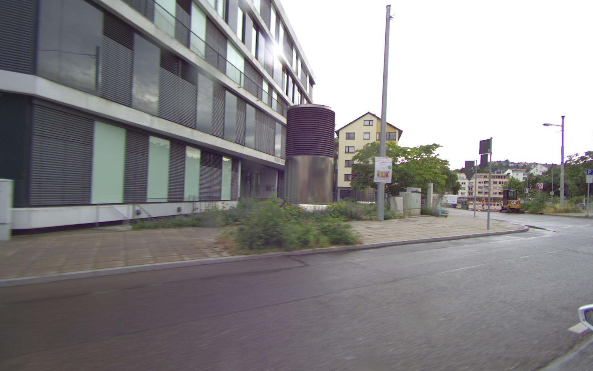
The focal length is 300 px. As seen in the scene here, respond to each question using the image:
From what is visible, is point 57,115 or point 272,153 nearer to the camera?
point 57,115

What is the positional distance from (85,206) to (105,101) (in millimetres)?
3542

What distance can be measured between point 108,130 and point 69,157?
185 cm

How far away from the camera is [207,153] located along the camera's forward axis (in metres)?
18.1

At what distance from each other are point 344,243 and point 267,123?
18.2 meters

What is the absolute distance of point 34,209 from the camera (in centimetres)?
859

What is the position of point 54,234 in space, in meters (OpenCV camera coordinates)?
(-6.82, 1.26, 8.51)

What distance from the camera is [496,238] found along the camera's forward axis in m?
10.2

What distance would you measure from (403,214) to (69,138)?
14.6m

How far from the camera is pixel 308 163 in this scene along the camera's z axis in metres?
14.9

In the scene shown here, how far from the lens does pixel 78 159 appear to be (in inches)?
401

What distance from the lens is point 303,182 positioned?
14.9 meters

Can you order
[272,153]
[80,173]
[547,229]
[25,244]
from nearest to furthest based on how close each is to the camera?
[25,244]
[80,173]
[547,229]
[272,153]

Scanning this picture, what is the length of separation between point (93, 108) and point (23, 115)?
6.41 ft

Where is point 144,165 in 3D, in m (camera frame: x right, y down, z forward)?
(-6.66, -0.93, 13.10)

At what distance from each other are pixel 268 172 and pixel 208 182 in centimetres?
1350

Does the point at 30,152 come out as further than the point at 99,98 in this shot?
No

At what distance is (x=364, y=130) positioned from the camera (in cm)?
6223

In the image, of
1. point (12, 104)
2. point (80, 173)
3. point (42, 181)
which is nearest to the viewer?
point (12, 104)

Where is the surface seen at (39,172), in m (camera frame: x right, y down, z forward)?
(-7.62, -0.43, 8.94)

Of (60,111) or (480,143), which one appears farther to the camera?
(480,143)

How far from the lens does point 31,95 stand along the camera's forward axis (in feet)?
28.5

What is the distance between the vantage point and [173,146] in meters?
15.1
